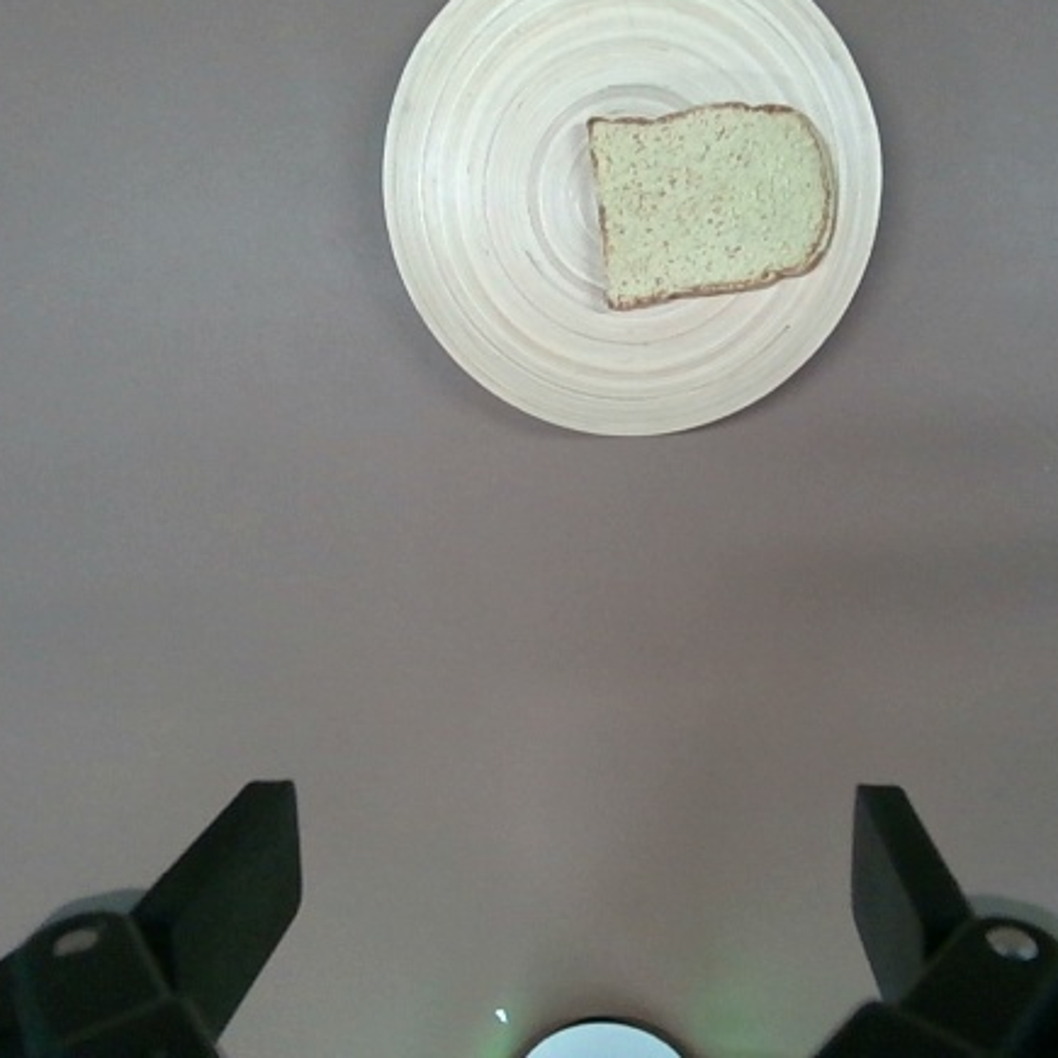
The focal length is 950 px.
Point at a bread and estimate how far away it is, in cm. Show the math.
Location: (711, 193)
Edge pixels: (599, 215), (833, 187)
Span in pixels = sqrt((833 - 599)^2 + (215 - 187)^2) = 236 px
Physical span ≈ 14.4 cm
Distance = focal length * physical span / span in pixels = 950 * 14.4 / 236 = 58.0 cm
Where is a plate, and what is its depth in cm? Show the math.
Location: (614, 18)
Edge pixels: (453, 356), (809, 0)
Span in pixels = sqrt((809 - 453)^2 + (356 - 0)^2) = 503 px
Physical span ≈ 30.3 cm
Distance = focal length * physical span / span in pixels = 950 * 30.3 / 503 = 57.2 cm
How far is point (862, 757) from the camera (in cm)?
66.9
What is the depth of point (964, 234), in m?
0.609
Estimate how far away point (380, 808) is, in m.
0.684
